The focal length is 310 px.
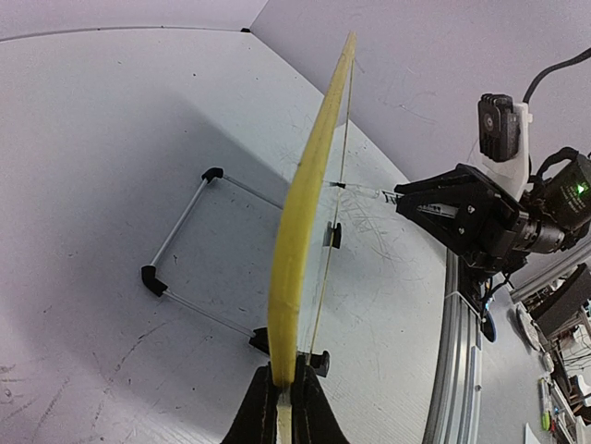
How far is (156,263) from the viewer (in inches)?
9.40

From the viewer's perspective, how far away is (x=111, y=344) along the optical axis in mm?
180

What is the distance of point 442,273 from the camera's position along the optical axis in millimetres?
541

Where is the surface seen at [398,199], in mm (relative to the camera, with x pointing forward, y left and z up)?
(250, -92, 14)

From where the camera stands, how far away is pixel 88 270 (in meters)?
0.199

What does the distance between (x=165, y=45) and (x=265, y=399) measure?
541 mm

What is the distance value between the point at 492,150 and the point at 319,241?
0.727 feet

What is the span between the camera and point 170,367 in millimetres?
195

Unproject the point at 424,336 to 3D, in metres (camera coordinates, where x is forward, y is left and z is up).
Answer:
(0.392, -0.192, -0.168)

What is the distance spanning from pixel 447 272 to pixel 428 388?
286mm

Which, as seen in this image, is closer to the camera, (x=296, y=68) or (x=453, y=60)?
(x=453, y=60)

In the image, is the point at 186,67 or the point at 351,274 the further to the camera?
the point at 186,67

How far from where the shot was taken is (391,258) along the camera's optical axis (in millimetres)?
458

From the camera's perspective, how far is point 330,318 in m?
0.314

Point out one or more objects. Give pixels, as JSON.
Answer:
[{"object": "marker", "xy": [362, 191]}]

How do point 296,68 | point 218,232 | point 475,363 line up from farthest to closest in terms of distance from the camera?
point 296,68 → point 475,363 → point 218,232

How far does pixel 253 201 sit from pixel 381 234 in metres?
0.230

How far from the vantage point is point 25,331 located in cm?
14.6
